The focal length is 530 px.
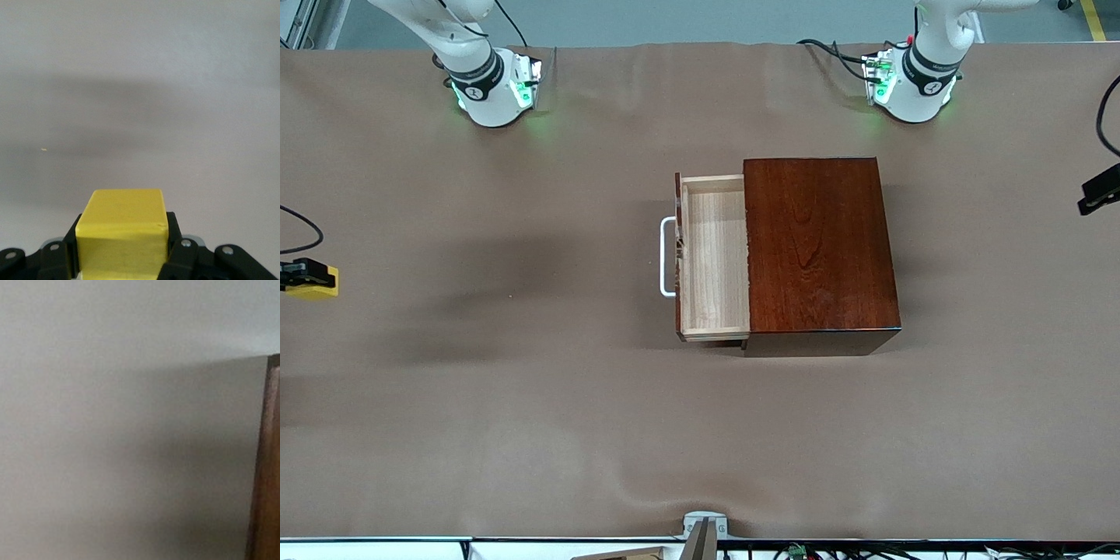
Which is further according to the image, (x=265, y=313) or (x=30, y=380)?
(x=265, y=313)

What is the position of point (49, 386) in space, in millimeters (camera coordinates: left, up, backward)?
(95, 35, -553)

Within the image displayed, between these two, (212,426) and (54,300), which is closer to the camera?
(54,300)

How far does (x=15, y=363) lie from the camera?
0.55 metres

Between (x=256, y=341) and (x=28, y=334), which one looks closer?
(x=28, y=334)

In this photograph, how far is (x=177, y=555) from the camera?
0.59m

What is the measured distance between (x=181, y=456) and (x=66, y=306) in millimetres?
198

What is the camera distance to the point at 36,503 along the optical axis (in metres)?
0.56

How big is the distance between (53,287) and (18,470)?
0.632 ft

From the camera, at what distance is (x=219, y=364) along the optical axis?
22.90 inches

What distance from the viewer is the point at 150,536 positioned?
0.58m

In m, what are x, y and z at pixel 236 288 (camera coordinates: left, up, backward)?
(-0.092, 0.130, -0.578)

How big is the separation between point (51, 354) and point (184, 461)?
0.18 metres

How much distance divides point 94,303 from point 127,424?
0.421ft

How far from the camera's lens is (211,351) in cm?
57.9

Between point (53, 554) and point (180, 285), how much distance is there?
31.0cm

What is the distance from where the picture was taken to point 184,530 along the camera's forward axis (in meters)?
0.59

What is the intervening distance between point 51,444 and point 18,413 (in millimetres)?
48

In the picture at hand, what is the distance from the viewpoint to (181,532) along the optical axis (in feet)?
1.93

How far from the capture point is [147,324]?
0.57 m

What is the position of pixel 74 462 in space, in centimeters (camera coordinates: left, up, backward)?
(7.0, -4.6, -56.3)
